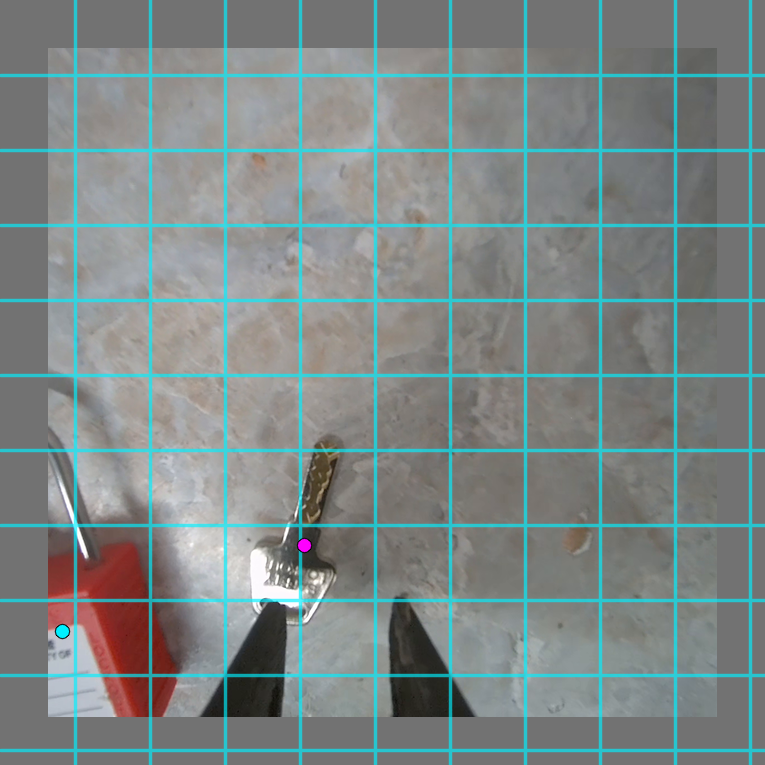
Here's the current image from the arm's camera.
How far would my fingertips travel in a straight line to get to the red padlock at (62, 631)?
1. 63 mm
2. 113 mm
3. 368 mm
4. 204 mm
1. 63 mm
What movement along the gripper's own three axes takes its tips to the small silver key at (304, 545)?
6 mm left, 7 mm up and 17 mm forward
